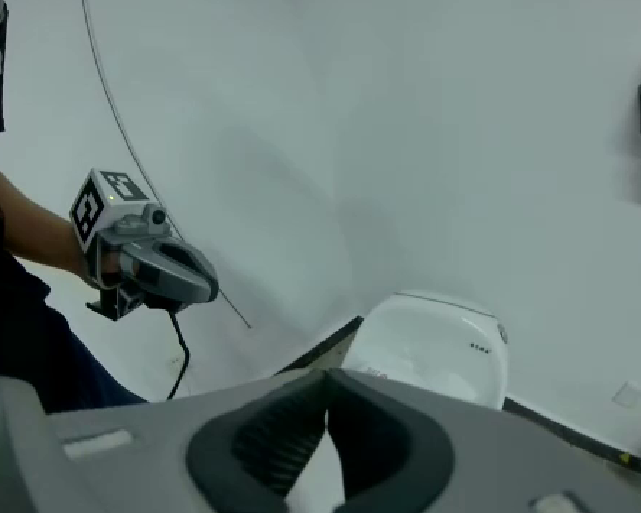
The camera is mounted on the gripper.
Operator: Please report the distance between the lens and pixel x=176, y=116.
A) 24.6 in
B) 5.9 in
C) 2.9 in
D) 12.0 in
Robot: A
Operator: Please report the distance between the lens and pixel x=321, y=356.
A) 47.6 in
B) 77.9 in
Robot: A
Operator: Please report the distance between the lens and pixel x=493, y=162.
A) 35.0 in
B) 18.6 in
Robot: B
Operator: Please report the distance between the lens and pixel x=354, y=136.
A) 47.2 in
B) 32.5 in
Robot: B
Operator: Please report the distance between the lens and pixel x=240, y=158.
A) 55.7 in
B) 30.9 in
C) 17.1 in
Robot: B
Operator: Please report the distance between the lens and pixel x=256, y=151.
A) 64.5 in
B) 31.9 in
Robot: B
